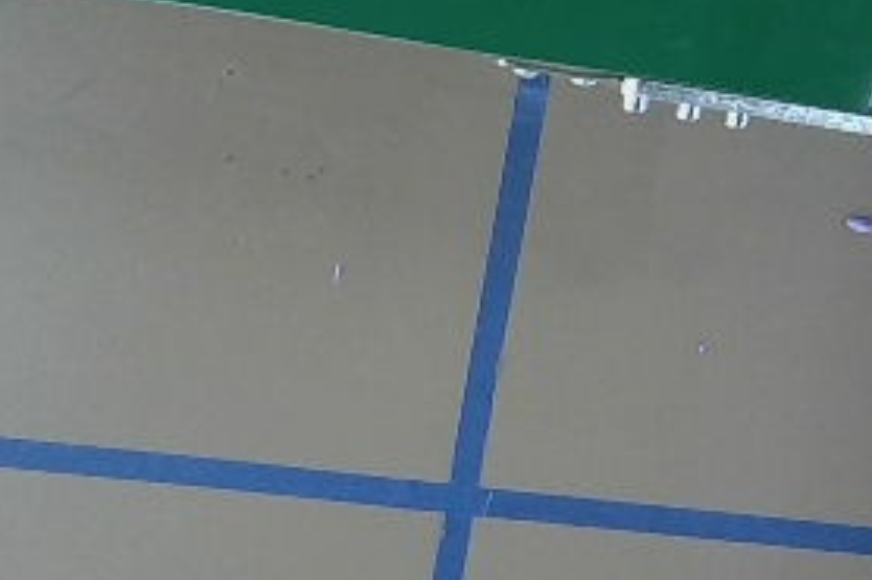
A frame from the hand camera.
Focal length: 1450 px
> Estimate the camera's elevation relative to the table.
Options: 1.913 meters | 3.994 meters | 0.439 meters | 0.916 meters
0.439 meters
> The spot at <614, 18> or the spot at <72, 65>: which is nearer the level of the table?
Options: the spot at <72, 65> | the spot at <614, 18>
the spot at <72, 65>
